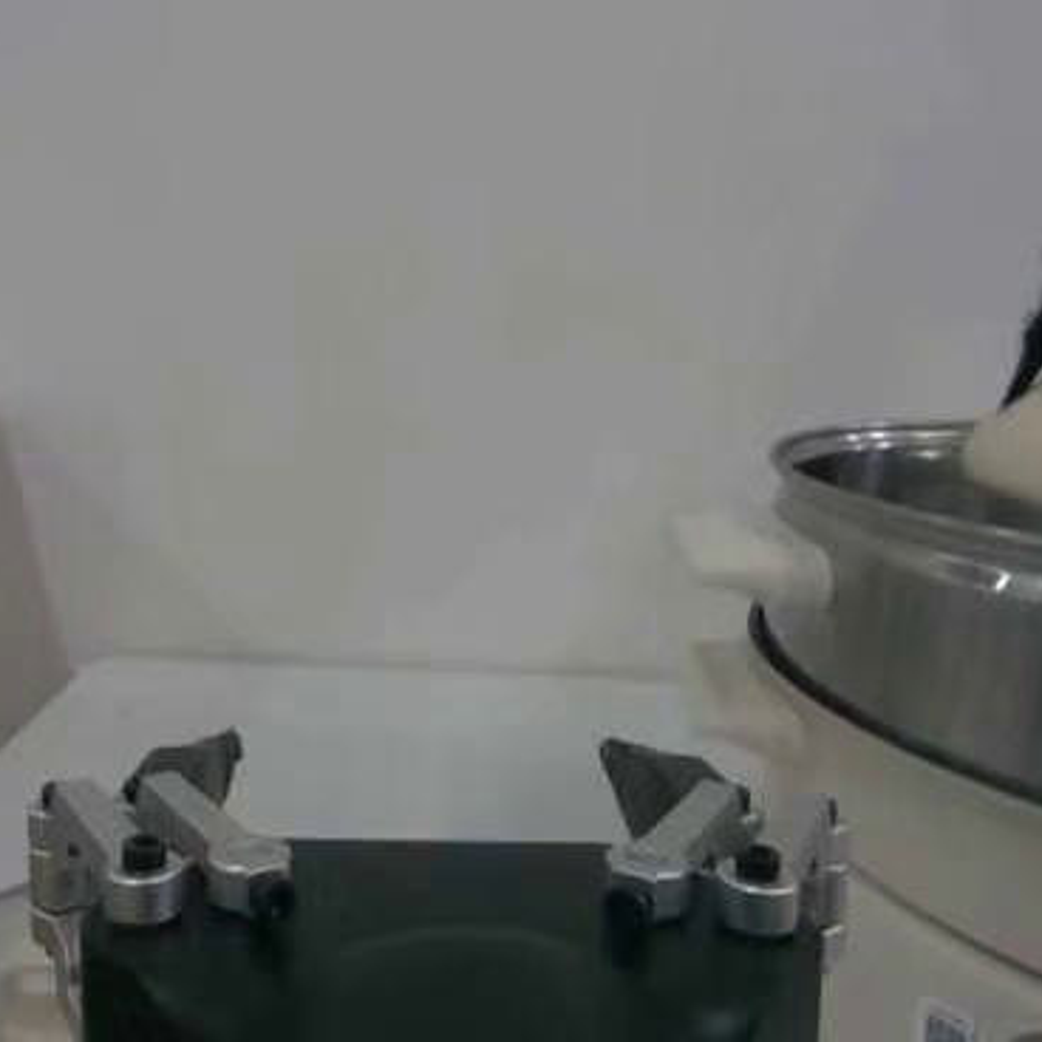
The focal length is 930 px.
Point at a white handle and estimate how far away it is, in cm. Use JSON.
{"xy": [746, 562], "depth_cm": 31.8}
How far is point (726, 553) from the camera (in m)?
0.325
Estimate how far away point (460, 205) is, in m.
0.635
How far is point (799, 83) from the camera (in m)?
0.594
